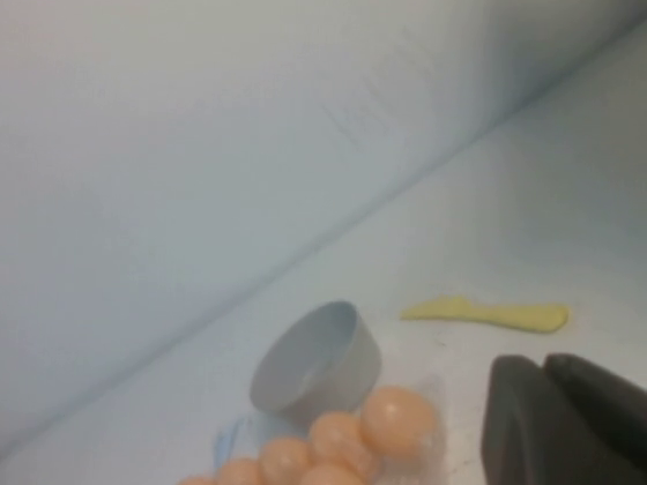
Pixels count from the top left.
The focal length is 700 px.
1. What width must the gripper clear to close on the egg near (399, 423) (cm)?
4.6
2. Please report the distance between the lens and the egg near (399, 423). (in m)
0.444
